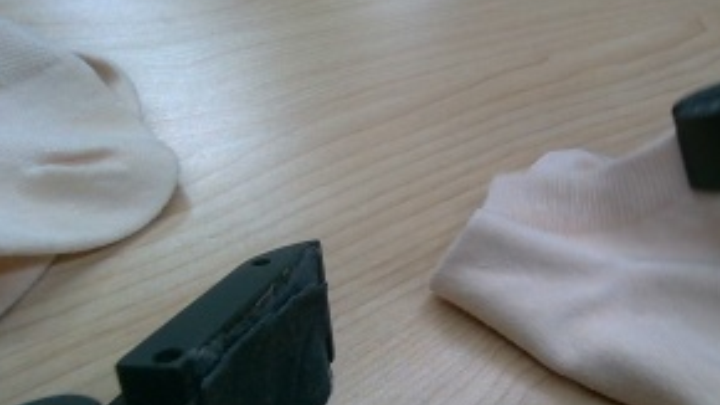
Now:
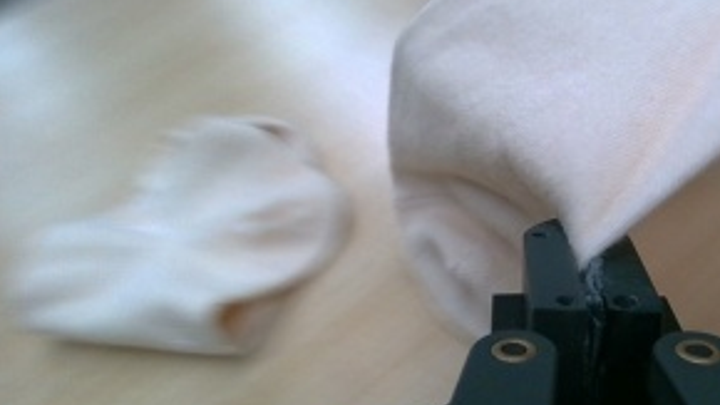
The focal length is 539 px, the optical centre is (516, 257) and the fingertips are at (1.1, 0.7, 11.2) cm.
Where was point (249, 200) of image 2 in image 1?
[51, 136]
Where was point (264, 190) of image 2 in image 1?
[68, 127]
